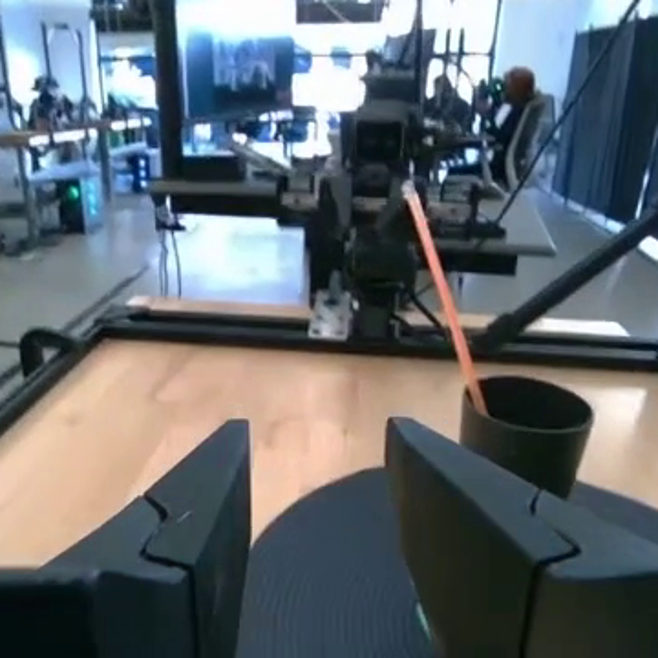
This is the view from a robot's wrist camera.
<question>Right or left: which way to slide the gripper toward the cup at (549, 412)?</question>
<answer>Right</answer>
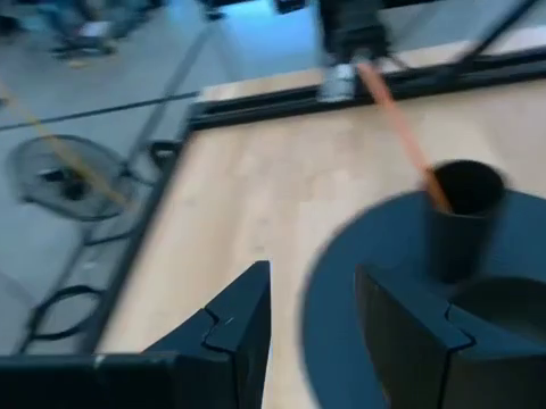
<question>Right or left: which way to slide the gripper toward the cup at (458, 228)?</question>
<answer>Right</answer>
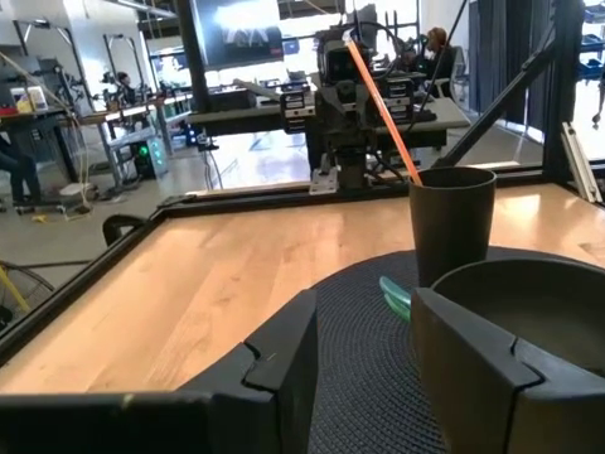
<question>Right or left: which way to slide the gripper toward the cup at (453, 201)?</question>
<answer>Right</answer>
